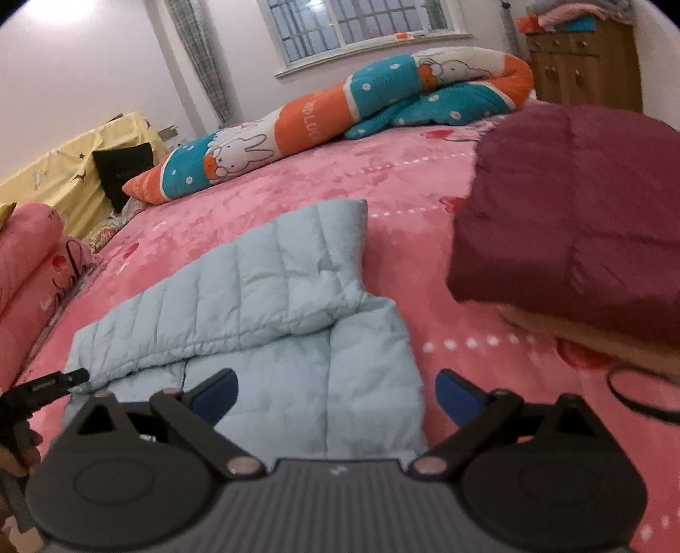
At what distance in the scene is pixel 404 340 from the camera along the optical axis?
0.22 meters

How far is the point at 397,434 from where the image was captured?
0.17 m

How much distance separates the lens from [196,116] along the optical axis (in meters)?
2.06

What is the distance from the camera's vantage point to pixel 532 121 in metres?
0.20

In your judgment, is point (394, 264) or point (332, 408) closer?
point (332, 408)

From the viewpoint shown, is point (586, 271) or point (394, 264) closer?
point (586, 271)

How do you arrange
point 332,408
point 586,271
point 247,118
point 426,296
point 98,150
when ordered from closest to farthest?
1. point 586,271
2. point 332,408
3. point 426,296
4. point 98,150
5. point 247,118

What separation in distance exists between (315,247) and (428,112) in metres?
0.66

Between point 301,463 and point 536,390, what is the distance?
188 mm

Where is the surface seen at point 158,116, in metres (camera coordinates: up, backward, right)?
(1.307, -1.733, -1.302)

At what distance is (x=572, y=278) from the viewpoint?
0.14 m

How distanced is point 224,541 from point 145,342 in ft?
1.01

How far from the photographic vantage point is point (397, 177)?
1.649ft

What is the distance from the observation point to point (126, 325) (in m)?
0.32

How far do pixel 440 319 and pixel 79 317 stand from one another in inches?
30.30

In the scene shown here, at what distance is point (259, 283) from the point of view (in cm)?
29.3

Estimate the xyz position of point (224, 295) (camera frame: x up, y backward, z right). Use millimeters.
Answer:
(3, -298, -113)

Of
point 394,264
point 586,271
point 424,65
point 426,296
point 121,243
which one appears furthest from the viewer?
point 121,243

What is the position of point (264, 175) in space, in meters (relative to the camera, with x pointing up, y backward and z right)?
(0.321, -0.777, -0.196)

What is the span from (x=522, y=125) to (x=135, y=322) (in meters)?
0.44

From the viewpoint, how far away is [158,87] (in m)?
1.69

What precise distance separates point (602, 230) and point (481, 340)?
125 mm

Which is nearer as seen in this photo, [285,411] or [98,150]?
[285,411]
